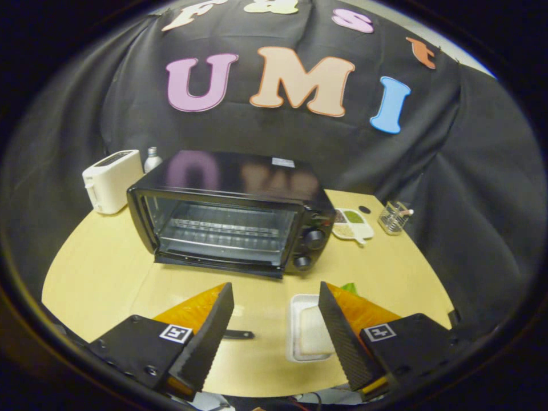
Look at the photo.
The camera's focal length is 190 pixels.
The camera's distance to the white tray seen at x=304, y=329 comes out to 9.4 inches.
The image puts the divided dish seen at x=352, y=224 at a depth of 21.0 inches.
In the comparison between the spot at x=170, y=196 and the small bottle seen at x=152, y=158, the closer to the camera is the spot at x=170, y=196.
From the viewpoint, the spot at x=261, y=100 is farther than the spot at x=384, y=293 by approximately 9.7 inches.
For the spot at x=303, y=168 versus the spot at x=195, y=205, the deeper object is the spot at x=195, y=205.
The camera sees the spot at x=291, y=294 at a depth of 12.2 inches.
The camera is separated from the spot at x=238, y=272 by 13.7 inches.
